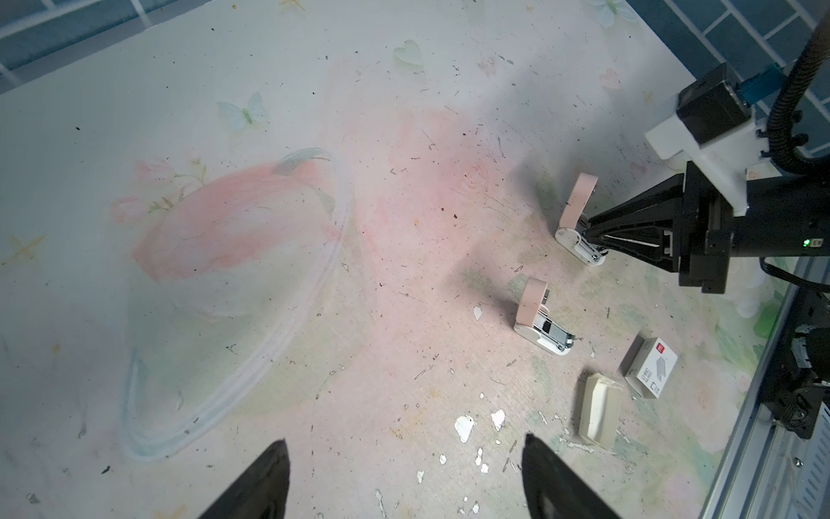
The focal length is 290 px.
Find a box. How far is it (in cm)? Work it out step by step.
Pixel: (655, 361)
Edges: (638, 393), (665, 342)
Apparent span = √((665 - 638)² + (393 - 342)²) = 58 px
True span ≈ 6.2 cm
Depth = focal length · true span / apparent span = 290 · 6.2 / 58 = 31.0 cm
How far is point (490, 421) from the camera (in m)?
0.28
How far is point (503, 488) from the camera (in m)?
0.27
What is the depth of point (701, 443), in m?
0.33
